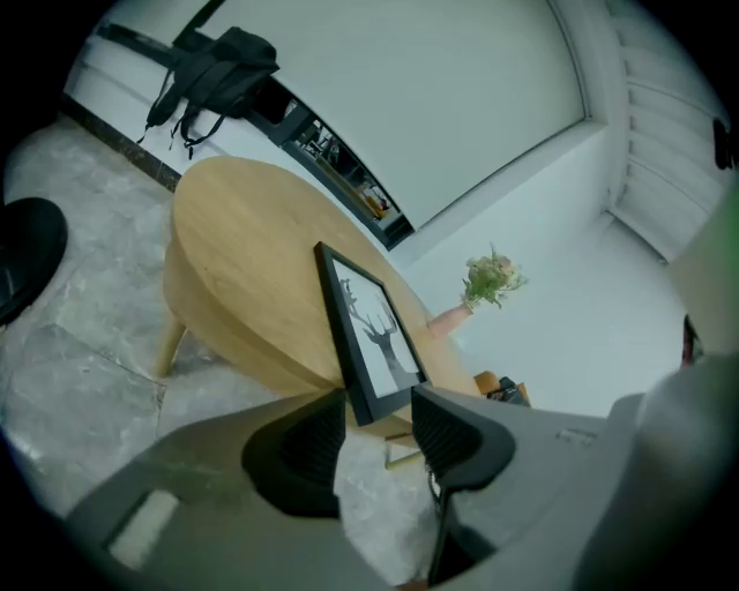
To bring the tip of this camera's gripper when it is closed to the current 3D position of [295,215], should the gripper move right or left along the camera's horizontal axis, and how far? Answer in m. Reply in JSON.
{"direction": "left", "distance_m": 0.120}

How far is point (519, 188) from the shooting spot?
722 mm

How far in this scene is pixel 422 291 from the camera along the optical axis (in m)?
1.169

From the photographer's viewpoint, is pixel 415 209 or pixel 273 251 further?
pixel 415 209

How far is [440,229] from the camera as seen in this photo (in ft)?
3.123

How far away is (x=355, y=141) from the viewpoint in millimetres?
641

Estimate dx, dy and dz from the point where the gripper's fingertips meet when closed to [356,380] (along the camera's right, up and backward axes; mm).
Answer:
(-21, -10, -14)

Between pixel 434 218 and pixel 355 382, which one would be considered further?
pixel 434 218

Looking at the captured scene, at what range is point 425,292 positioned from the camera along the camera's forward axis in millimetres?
1183

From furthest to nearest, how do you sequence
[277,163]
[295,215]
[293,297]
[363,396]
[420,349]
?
1. [277,163]
2. [420,349]
3. [295,215]
4. [293,297]
5. [363,396]

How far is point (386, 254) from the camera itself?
1080mm

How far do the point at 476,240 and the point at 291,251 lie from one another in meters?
1.091

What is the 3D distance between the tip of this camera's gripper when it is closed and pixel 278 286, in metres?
0.105

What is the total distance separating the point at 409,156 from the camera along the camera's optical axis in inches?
28.50

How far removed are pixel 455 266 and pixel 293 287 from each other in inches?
43.84

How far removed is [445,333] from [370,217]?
879 millimetres

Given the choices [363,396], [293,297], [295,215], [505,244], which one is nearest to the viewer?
[363,396]

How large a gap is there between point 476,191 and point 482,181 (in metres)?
0.076

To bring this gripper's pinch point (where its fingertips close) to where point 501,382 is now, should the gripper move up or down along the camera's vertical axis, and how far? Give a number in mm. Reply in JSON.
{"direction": "down", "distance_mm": 633}

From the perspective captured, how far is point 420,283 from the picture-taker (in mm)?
1101

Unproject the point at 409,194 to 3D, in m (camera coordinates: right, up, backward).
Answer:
(0.199, 0.568, -0.871)

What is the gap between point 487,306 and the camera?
5.055 ft

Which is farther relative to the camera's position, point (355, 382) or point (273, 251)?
point (273, 251)

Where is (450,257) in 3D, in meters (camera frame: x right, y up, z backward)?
(0.474, 0.240, -1.002)

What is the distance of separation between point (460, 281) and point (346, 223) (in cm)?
101.3

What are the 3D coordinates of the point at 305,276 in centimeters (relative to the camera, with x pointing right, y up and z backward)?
(-6.7, 2.1, -16.6)

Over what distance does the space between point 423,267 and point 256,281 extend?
988 mm
